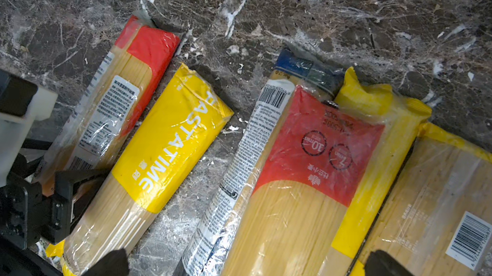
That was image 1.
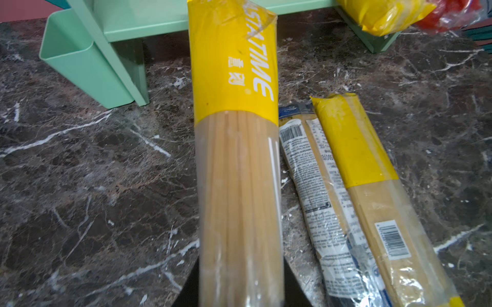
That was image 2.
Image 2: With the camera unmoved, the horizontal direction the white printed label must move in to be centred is left.
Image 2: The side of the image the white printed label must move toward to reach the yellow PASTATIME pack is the left.
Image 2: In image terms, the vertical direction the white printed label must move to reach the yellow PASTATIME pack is up.
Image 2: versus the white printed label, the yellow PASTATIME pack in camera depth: closer
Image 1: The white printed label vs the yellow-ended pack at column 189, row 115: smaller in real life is the white printed label.
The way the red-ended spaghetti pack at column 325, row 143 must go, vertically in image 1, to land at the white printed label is down.
